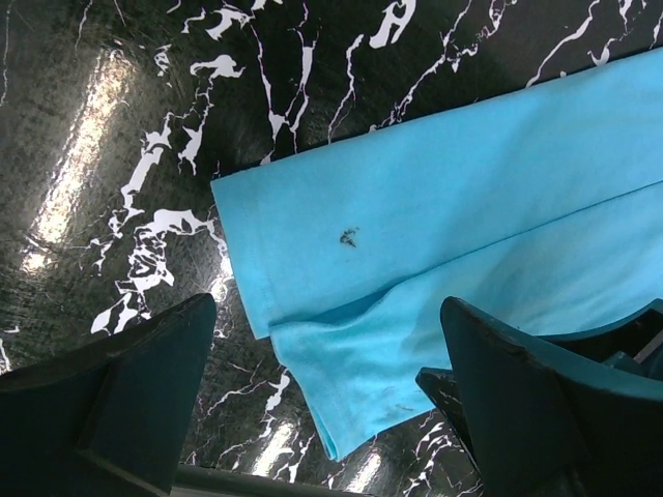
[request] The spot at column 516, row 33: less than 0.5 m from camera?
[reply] Yes
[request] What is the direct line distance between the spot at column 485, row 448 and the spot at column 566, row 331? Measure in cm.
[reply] 25
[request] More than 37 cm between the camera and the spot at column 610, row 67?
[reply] No
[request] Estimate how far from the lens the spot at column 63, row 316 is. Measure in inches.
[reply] 8
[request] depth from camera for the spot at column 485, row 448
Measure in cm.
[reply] 11
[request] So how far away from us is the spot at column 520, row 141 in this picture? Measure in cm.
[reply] 24
